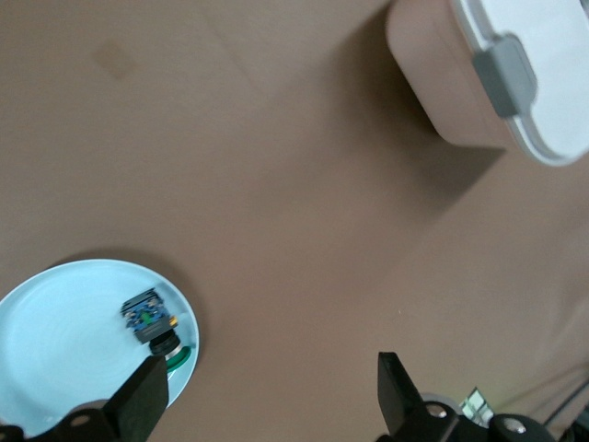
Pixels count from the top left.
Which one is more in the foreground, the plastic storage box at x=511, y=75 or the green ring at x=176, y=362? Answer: The plastic storage box
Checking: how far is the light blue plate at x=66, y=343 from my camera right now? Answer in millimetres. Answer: 341mm
